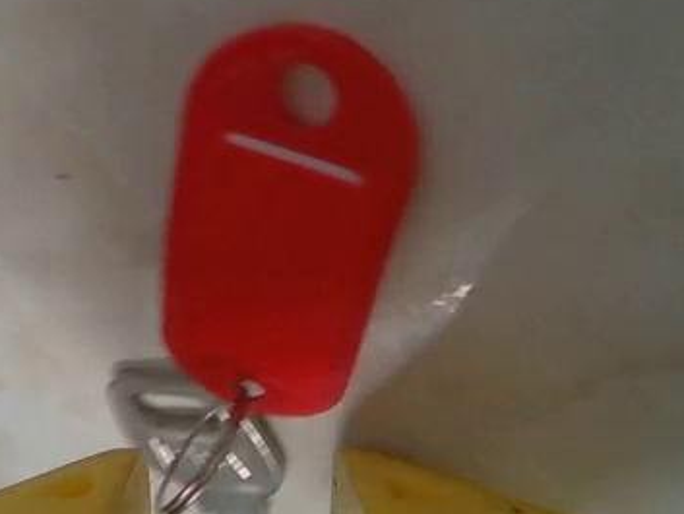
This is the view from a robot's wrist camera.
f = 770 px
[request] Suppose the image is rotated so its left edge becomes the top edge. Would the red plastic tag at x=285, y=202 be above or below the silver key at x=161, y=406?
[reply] below
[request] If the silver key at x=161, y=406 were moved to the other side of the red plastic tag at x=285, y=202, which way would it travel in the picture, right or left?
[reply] right
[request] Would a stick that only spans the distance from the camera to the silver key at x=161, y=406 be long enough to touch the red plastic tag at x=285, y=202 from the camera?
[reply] yes
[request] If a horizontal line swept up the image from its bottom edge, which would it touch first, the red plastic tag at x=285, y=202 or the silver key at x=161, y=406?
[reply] the silver key
